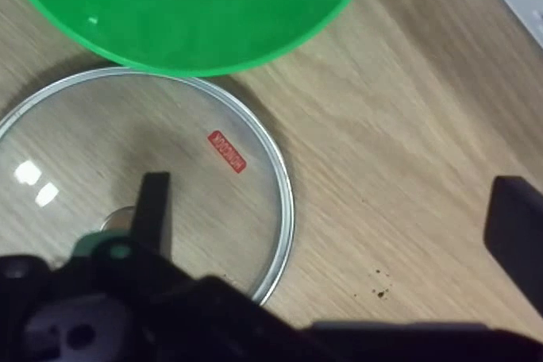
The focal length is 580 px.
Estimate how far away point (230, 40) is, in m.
0.24
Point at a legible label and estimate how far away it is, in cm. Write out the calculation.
Pixel: (216, 138)
Edges: (211, 132), (243, 169)
Apparent size = √((243 - 211)² + (169 - 132)²) = 49 px
Actual size ≈ 2.7 cm
Depth = focal length × actual size / apparent size = 580 × 2.7 / 49 = 32.0 cm
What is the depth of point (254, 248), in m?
0.33
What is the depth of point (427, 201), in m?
0.34
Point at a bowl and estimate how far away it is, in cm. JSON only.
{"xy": [171, 28], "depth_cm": 25.1}
